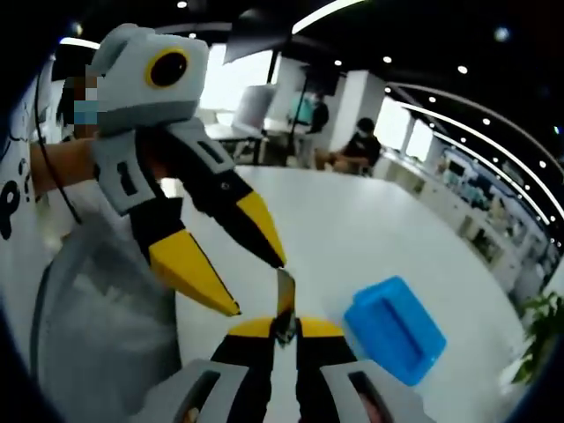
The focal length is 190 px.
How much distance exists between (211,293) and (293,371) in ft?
0.640

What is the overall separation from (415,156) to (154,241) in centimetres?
532.4

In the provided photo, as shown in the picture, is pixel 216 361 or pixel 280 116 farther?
pixel 280 116

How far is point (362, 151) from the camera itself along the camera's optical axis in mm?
1889

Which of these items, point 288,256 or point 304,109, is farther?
point 304,109

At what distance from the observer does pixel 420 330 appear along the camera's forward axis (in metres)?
0.219

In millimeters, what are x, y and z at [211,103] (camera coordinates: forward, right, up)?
(2950, -1454, 2408)

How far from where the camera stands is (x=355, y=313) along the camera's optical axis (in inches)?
9.47

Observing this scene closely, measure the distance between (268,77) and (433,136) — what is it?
6037 millimetres

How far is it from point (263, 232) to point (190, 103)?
10.2 cm

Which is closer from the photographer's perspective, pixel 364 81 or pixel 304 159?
pixel 304 159

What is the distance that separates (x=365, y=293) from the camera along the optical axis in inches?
10.03

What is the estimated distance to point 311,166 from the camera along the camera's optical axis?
2332 mm

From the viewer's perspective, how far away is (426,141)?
4.046 meters

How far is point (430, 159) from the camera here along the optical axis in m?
4.235

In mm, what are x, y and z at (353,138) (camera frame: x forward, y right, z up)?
(1982, 841, 1036)

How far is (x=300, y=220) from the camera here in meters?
0.463

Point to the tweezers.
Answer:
(284, 295)
